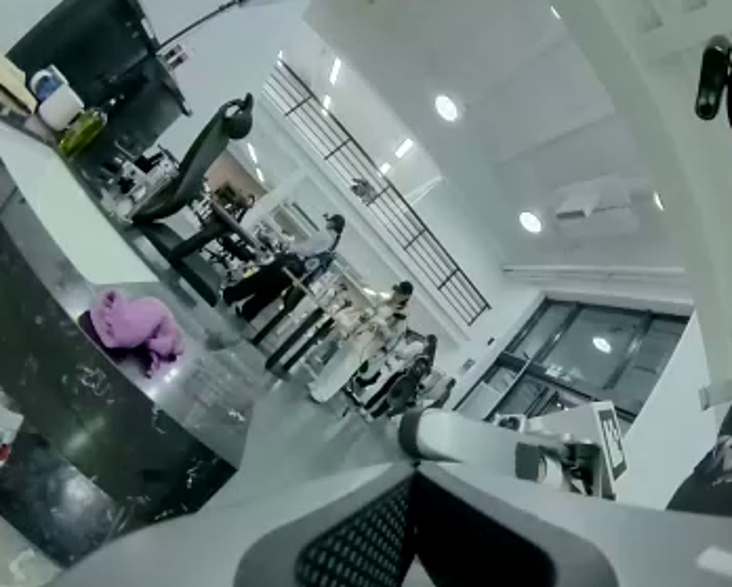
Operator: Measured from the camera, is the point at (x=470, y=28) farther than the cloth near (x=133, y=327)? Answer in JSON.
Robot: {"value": true}
